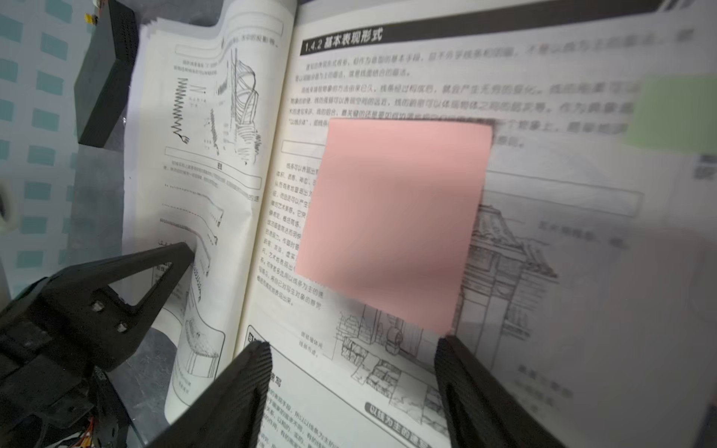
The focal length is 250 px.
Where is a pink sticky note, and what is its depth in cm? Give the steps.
Location: (396, 221)
Endpoints: (311, 195), (472, 231)
Size in pixels = √((472 − 311)² + (231 − 195)²) = 165 px
True size ≈ 8.0 cm
Depth = focal length × true size ÷ size in pixels = 250 × 8.0 ÷ 165 = 12.1 cm
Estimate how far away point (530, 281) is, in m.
0.088
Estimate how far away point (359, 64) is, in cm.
12.7
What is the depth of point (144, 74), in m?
0.224
